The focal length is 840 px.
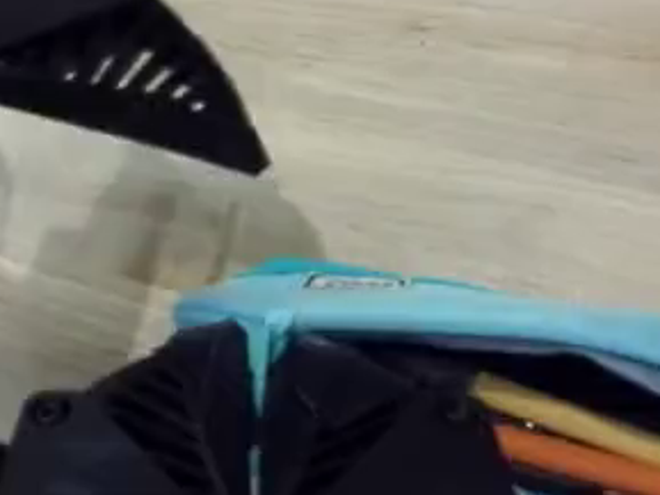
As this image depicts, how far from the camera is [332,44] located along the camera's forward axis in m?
0.378

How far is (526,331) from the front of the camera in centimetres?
22.3

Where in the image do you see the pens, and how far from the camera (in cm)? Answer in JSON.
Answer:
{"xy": [649, 475], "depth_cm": 24.9}

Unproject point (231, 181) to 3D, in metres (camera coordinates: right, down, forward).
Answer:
(-0.042, -0.028, 0.355)

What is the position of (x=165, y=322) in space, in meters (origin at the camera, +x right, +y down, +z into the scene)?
(-0.066, 0.030, 0.330)

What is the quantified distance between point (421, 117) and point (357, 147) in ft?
0.096

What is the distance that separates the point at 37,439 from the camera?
0.131 meters

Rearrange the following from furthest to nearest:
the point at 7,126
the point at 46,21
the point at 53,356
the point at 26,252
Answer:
1. the point at 7,126
2. the point at 26,252
3. the point at 53,356
4. the point at 46,21

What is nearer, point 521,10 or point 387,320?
point 387,320

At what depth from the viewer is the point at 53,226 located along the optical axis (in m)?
0.355

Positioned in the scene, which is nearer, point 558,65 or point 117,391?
point 117,391

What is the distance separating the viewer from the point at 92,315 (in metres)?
0.335

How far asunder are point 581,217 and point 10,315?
0.763 ft

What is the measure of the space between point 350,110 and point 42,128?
0.142 meters

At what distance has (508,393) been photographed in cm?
25.4

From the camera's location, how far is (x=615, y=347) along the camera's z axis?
0.727 feet

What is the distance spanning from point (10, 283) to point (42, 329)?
2.8 centimetres

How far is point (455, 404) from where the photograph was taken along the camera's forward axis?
0.146 metres
